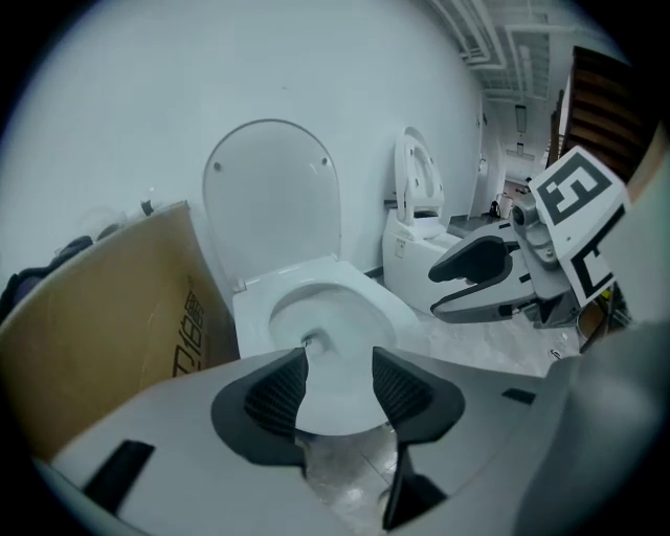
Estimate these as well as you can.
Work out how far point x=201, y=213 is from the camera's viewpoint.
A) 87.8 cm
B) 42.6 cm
B
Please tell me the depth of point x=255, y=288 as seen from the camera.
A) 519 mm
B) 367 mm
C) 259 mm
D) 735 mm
B
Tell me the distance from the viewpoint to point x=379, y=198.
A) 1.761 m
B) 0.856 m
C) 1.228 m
B
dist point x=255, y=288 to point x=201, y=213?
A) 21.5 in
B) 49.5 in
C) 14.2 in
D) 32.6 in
C
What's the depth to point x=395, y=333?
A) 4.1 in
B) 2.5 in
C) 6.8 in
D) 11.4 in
D
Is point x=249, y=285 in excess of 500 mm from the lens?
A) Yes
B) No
B
